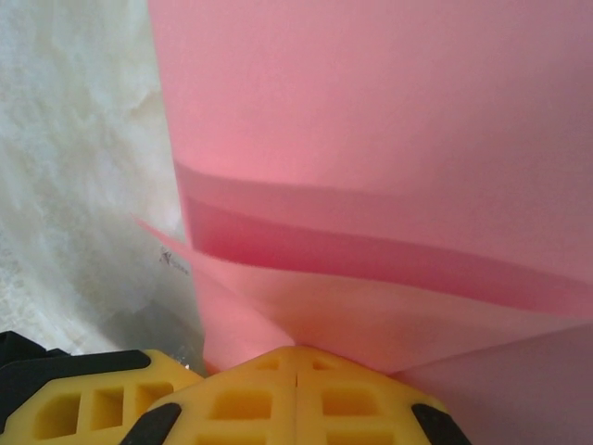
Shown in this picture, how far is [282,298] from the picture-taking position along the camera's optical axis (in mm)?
85

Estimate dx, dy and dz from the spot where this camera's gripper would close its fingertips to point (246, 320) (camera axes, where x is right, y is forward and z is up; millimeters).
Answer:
(-14, 4, 10)

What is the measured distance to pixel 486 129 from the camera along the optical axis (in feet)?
0.167

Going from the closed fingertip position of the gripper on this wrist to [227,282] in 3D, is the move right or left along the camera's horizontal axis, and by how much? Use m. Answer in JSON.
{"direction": "left", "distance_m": 0.019}

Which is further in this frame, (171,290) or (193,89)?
(171,290)

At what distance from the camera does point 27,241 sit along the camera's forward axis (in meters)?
0.190

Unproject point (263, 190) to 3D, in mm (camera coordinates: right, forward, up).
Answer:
(-7, 79, 8)

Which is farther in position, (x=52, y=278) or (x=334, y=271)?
(x=52, y=278)

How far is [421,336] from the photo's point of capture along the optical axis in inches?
2.77

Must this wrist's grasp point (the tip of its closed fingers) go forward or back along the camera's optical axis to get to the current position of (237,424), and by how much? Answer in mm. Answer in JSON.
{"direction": "back", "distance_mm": 36}

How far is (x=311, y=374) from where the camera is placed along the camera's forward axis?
7.4 cm

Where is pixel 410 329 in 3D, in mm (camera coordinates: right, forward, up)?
(22, 71, -20)

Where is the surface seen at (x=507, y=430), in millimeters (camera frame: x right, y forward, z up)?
(38, 66, -37)

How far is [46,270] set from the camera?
0.189 m

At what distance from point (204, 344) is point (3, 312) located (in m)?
0.275

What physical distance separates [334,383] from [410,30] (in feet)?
0.203

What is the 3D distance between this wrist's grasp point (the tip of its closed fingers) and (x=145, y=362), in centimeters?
4.7

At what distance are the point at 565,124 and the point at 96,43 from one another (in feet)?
0.350

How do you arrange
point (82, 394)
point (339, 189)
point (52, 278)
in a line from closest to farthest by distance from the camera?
1. point (339, 189)
2. point (82, 394)
3. point (52, 278)

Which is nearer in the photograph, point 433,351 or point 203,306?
point 433,351

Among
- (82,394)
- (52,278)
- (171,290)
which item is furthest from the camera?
(52,278)

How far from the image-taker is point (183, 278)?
4.41 inches

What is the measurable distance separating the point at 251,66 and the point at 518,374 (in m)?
0.073

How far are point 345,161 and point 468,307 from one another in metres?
0.033

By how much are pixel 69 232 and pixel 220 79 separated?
116mm

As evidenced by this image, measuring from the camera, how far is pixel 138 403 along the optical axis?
0.096 m

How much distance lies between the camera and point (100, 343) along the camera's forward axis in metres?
0.180
